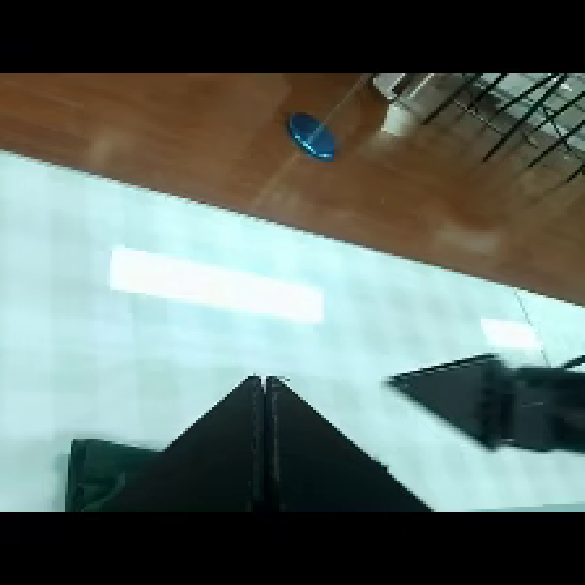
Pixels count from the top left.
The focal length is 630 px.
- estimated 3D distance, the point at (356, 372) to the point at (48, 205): 38.4 centimeters
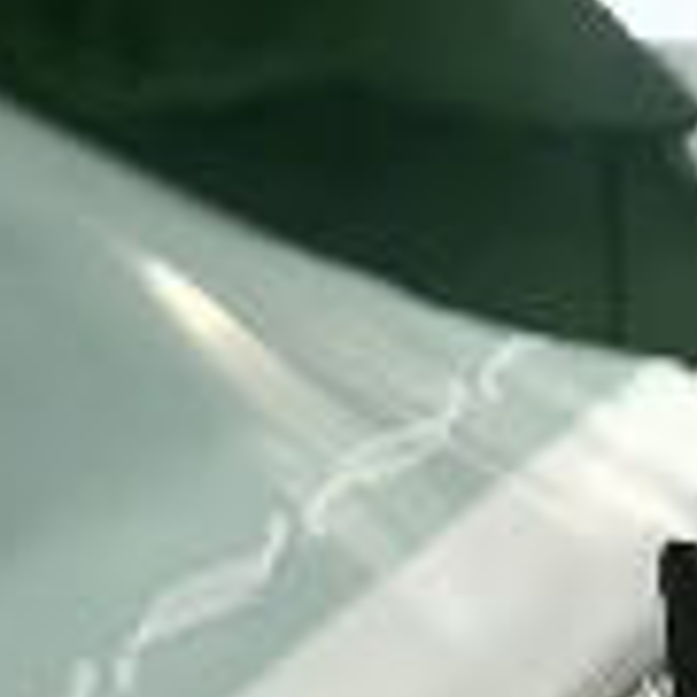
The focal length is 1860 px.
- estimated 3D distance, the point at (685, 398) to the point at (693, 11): 7.1 centimeters
